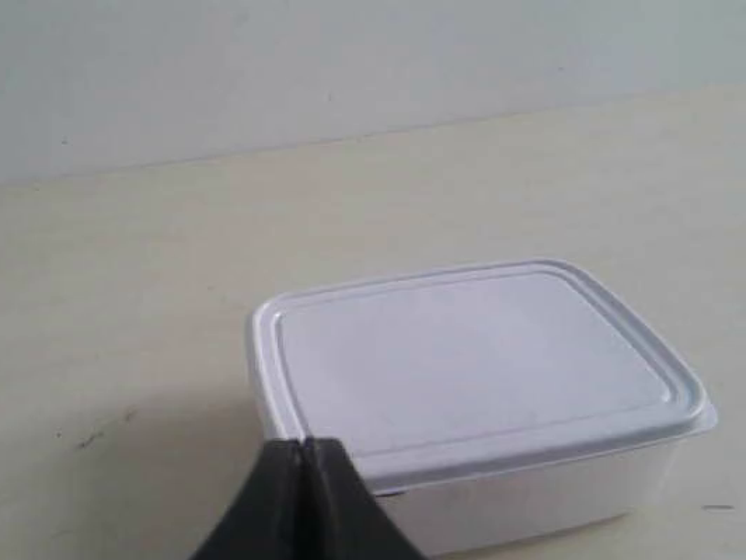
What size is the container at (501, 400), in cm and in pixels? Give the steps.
Actual span ≈ 18.1 cm
Opposite edges: (277, 437), (691, 371)
Apparent span = √((691 − 277)² + (437 − 371)²) = 419 px
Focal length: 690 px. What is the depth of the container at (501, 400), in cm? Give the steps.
Depth = focal length × actual span ÷ apparent span = 690 × 18.1 ÷ 419 = 29.8 cm
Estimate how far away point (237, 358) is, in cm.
41.7
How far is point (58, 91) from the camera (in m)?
0.594
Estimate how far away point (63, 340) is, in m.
0.440
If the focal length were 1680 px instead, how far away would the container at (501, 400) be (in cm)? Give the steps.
Depth = focal length × actual span ÷ apparent span = 1680 × 18.1 ÷ 419 = 72.6 cm
